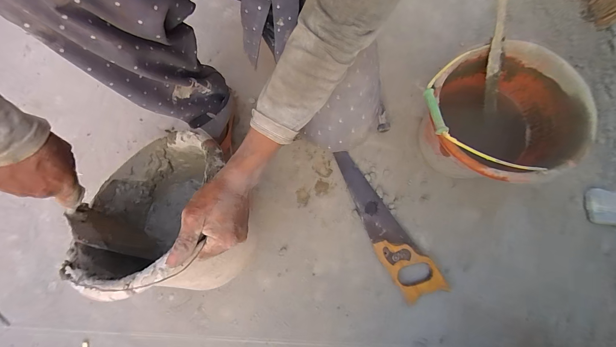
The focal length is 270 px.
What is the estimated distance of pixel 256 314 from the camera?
22.88 inches

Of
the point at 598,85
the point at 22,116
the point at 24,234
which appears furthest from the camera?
the point at 598,85

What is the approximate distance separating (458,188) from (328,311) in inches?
16.35

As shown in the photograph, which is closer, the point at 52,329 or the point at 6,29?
the point at 52,329

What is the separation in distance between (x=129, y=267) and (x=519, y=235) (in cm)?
81.5

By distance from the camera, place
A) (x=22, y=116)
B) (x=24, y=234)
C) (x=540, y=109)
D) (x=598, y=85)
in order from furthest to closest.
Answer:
1. (x=598, y=85)
2. (x=24, y=234)
3. (x=540, y=109)
4. (x=22, y=116)

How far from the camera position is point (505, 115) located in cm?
58.9

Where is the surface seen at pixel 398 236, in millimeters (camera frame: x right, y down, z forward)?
(203, 142, 604)

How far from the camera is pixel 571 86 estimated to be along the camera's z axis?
1.614ft

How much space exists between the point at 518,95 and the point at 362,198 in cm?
40.0

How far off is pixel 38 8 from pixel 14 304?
676 mm

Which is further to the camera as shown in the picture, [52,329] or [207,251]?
[52,329]

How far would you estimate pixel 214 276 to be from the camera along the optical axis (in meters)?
0.447

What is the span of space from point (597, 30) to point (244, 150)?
3.341ft

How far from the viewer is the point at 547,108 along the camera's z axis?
54.2cm

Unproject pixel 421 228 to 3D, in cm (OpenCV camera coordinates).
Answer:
(26.2, 12.7, 62.4)

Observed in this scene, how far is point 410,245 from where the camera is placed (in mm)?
597

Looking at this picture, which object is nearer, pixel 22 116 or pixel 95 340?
pixel 22 116

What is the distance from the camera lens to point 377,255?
0.598 metres

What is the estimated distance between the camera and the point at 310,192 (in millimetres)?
636

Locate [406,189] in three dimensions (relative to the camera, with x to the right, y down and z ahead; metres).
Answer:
(0.237, 0.037, 0.644)

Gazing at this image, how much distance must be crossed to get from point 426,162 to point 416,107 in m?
0.143

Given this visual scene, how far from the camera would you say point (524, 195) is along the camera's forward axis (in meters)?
0.627
